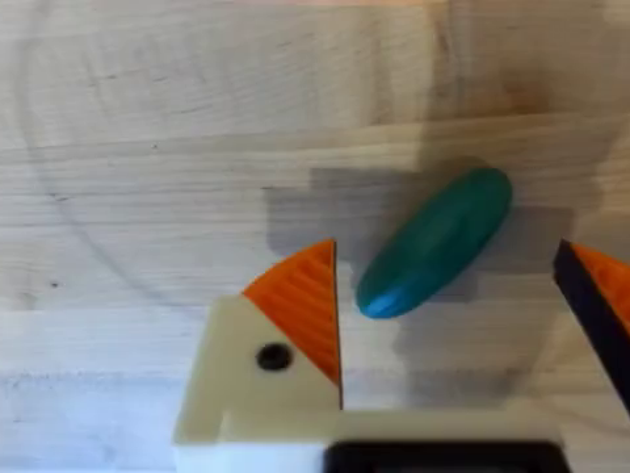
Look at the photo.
Give me the range from the camera to the surface at column 95, row 150. In centimeters, please. Just the number. 22.8
The surface at column 442, row 147 — depth? In centimeters, please. Just the number. 20.6
Give me the depth of the surface at column 454, row 272. In centimeters, please. Just the number. 20.2
Please tell me the depth of the surface at column 555, row 229 as seen from the camera. In centimeters, please. Just the number. 21.5
